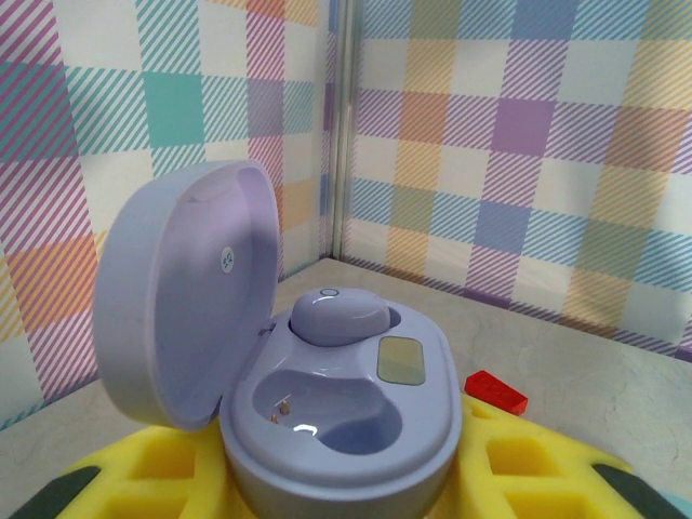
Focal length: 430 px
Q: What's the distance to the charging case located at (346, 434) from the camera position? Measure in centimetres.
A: about 6.8 centimetres
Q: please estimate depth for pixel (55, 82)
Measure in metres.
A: about 0.417 metres
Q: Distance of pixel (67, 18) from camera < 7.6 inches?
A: no
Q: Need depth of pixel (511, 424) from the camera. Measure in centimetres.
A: about 7.0 centimetres
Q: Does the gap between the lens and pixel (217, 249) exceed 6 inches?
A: no
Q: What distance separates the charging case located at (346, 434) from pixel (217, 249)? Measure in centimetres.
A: about 4.1 centimetres
